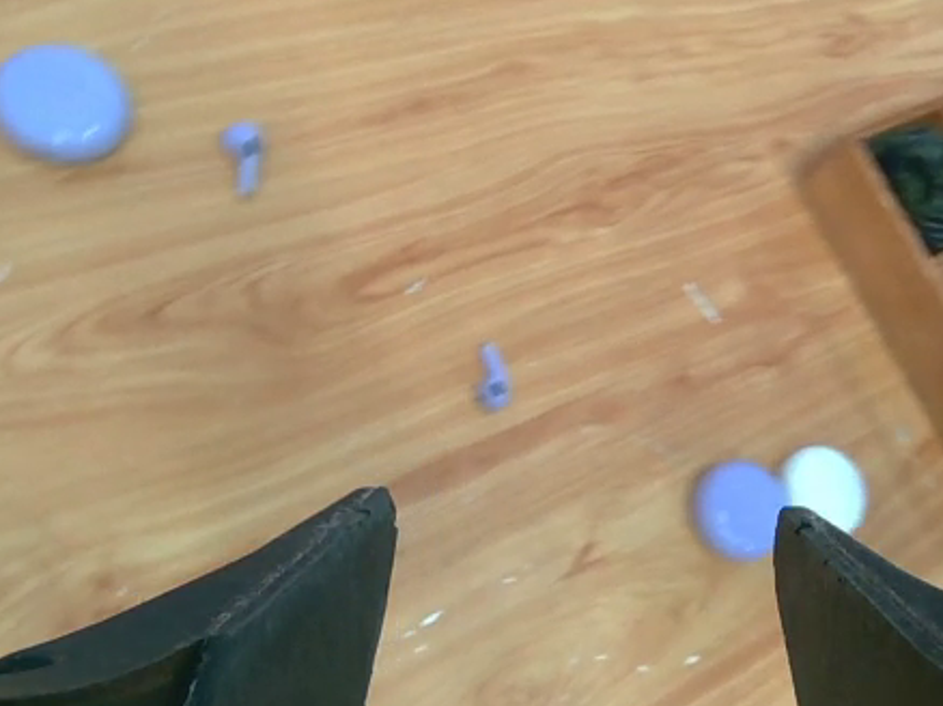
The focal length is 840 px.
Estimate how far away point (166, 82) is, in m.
0.376
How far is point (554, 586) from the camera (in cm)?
38.1
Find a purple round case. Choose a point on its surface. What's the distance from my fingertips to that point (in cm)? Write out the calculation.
Where the fingertips would meet: at (577, 519), depth: about 14.9 cm
Purple round case: at (59, 102), depth: about 33.6 cm
Ahead = object depth - fingertip depth = 33.6 - 14.9 = 18.7 cm
Right of the fingertips: about -21.0 cm
Down from the fingertips: about -14.5 cm
Distance = sqrt(ahead^2 + right^2 + down^2) = sqrt(18.7^2 + (-21.0)^2 + (-14.5)^2) = 31.6 cm
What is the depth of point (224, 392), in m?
0.348
